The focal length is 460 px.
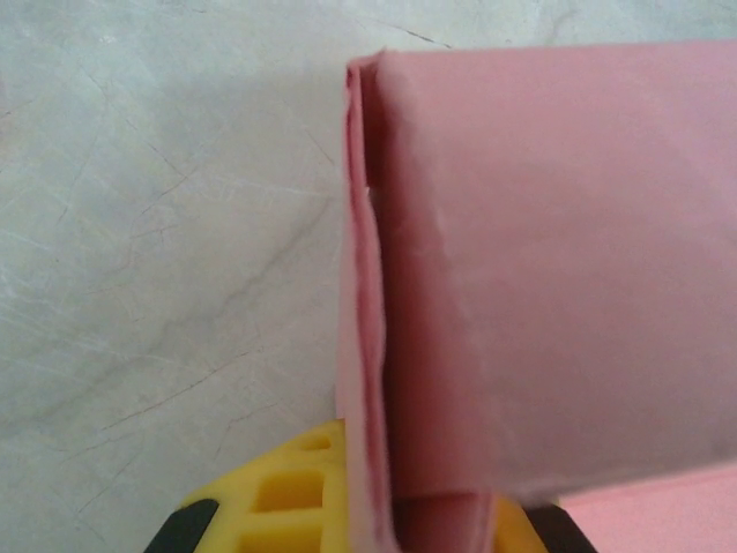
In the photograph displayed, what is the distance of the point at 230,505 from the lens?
6.1 cm

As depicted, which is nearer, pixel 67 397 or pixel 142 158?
pixel 67 397

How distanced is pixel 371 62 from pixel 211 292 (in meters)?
0.097

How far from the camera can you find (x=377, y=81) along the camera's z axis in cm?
15.9

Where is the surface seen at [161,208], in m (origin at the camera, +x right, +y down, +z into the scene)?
(-0.062, -0.020, 0.134)

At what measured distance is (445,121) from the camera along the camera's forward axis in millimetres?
152

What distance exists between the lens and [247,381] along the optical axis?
0.126 metres

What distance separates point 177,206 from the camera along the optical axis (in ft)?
0.444

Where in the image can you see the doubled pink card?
(542, 266)

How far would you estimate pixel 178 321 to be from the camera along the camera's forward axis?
4.99 inches

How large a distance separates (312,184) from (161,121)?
0.051 metres

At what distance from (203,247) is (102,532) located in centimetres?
7.8

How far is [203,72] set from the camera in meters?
0.148

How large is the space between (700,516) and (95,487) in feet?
0.554

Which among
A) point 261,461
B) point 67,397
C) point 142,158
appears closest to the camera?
point 261,461

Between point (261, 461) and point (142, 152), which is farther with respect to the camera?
point (142, 152)

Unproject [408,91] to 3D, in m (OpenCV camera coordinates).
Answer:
(0.014, -0.064, 0.157)

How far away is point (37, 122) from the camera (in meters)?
0.134
